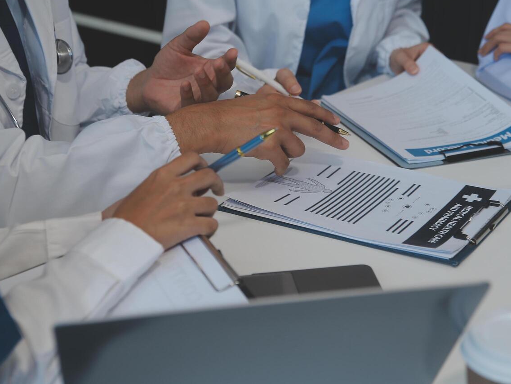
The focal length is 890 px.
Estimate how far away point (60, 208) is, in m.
0.961
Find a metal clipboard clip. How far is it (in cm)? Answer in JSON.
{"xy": [479, 152], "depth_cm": 108.4}
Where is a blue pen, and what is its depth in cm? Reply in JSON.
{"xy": [241, 151], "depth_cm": 84.7}
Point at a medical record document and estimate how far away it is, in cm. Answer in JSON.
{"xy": [372, 204], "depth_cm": 95.2}
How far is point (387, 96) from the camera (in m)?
1.232
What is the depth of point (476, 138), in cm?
111.9
